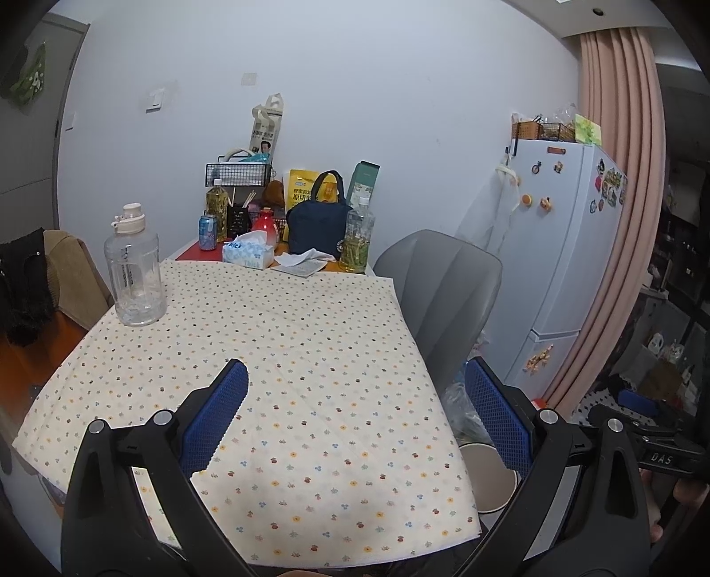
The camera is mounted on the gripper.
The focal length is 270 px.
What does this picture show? A pair of black gripper jaws with blue pads is in front of a table with a patterned cloth, with bottles, a tissue pack and bags at its far end, and a grey chair and a fridge to the right.
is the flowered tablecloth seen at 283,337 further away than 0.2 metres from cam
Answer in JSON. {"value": true}
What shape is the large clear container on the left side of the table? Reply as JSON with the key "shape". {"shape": "cylindrical"}
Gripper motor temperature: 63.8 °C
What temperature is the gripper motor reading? The gripper motor reads 63.8 °C.
